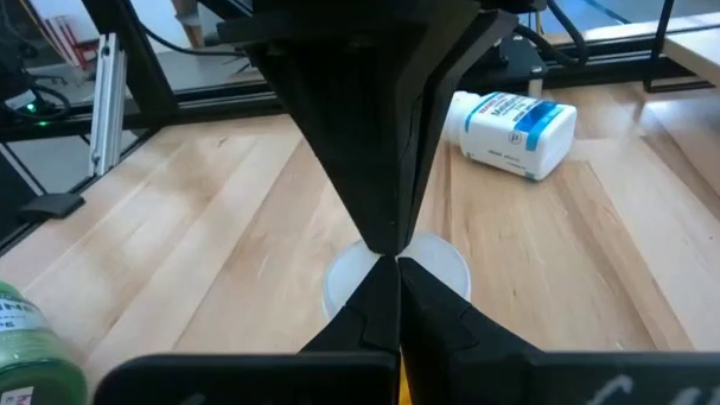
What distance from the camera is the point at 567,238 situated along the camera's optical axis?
0.207m

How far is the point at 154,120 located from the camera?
1.503 ft

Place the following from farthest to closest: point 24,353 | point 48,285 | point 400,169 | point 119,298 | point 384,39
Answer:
point 48,285 → point 119,298 → point 24,353 → point 400,169 → point 384,39

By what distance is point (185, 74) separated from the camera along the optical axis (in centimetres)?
49.3

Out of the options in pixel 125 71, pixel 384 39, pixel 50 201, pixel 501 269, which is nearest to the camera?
pixel 384 39

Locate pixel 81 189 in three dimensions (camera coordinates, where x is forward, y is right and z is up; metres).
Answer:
(0.365, -0.265, 0.012)

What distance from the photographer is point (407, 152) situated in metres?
0.109

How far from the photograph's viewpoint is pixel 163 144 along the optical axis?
0.422m

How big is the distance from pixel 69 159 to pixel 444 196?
0.440 m

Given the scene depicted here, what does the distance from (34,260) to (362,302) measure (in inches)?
12.44

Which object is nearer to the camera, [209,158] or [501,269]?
[501,269]

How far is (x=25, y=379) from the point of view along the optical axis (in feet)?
0.486

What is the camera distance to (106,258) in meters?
0.267

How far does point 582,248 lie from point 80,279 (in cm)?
30.9

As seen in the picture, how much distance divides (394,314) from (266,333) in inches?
5.48

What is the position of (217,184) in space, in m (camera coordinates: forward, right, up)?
(0.325, -0.120, 0.015)

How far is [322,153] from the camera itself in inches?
4.55

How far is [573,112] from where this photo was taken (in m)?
0.246

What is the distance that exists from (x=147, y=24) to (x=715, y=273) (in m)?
0.560

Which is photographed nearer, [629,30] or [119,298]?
[119,298]

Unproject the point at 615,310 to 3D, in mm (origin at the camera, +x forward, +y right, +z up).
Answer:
(168, 113, -48)

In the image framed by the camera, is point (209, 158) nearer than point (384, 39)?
No
